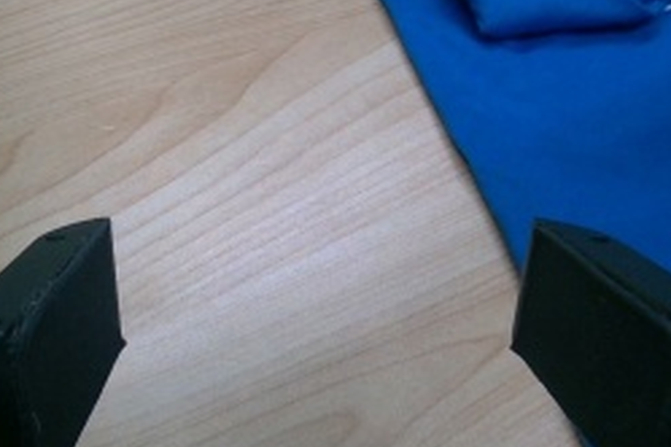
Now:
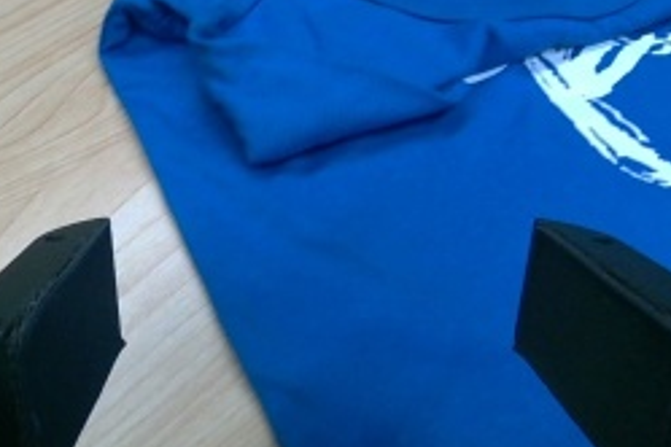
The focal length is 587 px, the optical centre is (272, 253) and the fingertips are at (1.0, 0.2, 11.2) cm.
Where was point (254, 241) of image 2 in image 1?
[478, 90]
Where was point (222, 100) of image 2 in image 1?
out of view
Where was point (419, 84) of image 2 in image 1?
out of view
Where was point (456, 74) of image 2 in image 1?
out of view
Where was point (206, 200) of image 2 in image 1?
[442, 57]
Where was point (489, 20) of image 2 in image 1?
out of view
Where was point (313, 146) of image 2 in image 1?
[531, 32]
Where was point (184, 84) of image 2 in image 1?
out of view
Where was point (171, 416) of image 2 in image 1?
[408, 190]
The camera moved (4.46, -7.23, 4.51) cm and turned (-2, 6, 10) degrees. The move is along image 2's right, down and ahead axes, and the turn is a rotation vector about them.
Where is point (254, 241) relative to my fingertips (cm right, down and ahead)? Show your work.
In image 1: (478, 90)
Lens distortion: small
Corrected for the turn = (478, 90) rotated by (2, -6, -10) degrees = (381, 45)
Disparity in y = 45 − 241 = -196 px
Pixels from centre = 45 − 253 = -208 px
Depth = (focal length × move down − pixels from centre × move ahead) / disparity = (587 × (-7.23) − (-208) × 4.51) / (-196) = (-4244.01 − (-938.08)) / (-196) = -3305.93 / (-196) = 16.9 cm
Right of the camera = (x − centre x) × depth / focal length = (254 − 272) × 16.9 / 587 = -0.5 cm
Down from the camera = (y − centre y) × depth / focal length = (241 − 253) × 16.9 / 587 = -0.3 cm
Offset = (right, down, depth) − fingertips = (-0.5, -0.3, 16.9) − (1.0, 0.2, 11.2) = (-1.5, -0.5, 5.7) cm
Between the fingers? no
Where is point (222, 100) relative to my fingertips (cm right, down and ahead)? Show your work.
In image 1: out of view, so can't triangulate
Depth ≈ 17.4 cm
Right of the camera = (x − centre x) × depth / focal length = (222 − 272) × 17.4 / 587 = -1.5 cm
Down from the camera = (y − centre y) × depth / focal length = (100 − 253) × 17.4 / 587 = -4.5 cm
Offset = (right, down, depth) − fingertips = (-1.5, -4.5, 17.4) − (1.0, 0.2, 11.2) = (-2.5, -4.7, 6.2) cm
Between the fingers? no
